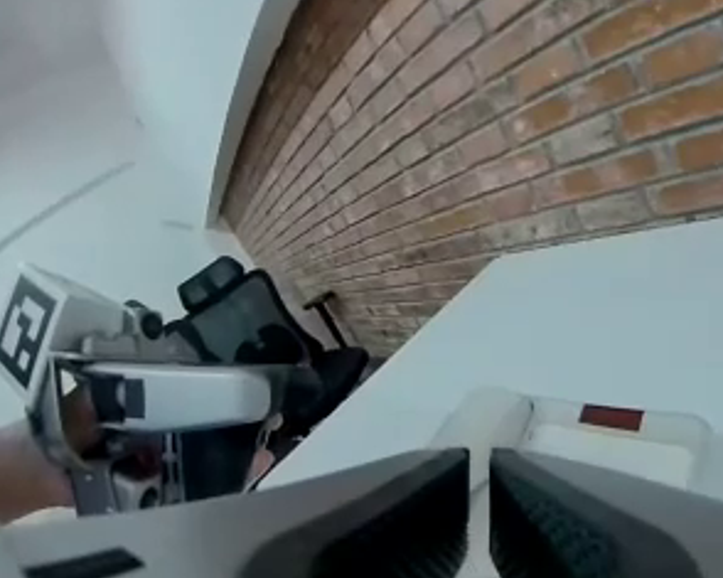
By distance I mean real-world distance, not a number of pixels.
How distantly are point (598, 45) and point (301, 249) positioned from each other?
1.493 metres

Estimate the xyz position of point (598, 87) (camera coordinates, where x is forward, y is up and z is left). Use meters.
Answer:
(0.379, 0.271, -0.295)

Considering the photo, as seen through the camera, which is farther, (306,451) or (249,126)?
(249,126)

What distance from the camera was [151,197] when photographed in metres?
2.626

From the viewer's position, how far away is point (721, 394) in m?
0.208

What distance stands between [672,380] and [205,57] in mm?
1319

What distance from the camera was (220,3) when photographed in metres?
0.779

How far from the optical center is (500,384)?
0.413 m

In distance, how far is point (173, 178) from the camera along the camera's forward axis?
8.721 ft

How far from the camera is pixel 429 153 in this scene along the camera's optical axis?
2.379 ft

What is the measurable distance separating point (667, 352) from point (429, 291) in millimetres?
782

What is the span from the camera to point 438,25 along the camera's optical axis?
20.72 inches

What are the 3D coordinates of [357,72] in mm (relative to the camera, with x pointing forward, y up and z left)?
(756, 466, 30)

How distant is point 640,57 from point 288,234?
62.23 inches

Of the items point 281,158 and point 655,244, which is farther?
point 281,158

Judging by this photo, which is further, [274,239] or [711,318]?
[274,239]

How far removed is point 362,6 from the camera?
2.064ft
